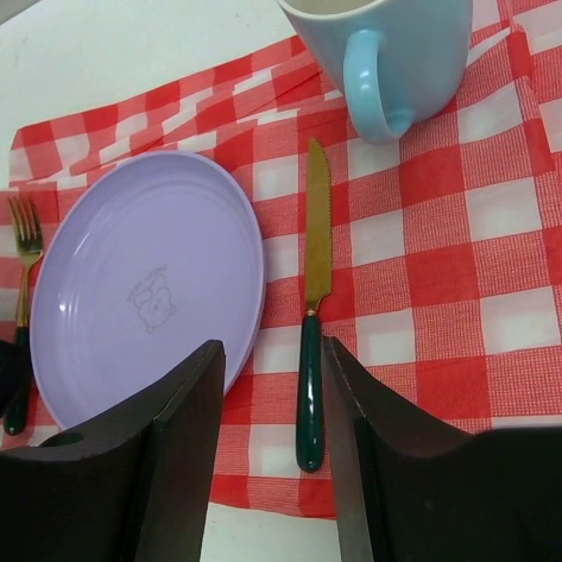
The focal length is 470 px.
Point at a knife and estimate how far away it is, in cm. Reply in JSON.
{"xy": [311, 444], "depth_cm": 24.0}
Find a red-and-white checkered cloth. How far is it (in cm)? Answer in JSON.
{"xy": [469, 300], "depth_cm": 22.7}
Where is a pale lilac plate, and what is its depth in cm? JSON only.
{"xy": [152, 270], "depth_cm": 32.8}
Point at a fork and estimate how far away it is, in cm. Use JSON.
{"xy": [29, 237], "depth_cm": 38.4}
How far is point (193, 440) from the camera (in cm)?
10.1
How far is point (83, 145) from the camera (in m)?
0.399
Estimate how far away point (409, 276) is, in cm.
24.3
